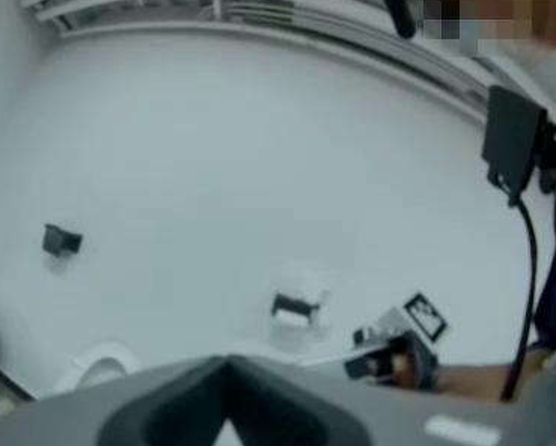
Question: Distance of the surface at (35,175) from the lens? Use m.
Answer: 0.844 m.

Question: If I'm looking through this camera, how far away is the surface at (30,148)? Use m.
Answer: 0.868 m.

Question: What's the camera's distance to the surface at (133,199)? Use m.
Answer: 0.910 m.

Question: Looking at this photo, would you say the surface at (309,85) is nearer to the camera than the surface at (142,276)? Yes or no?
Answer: No.

